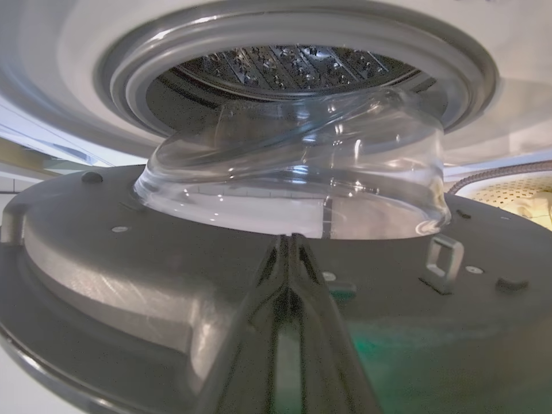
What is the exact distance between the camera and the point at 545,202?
1.228 feet

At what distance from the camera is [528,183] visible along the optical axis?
0.373m

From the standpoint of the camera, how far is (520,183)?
37.9 cm

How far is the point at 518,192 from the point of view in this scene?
40.5 cm
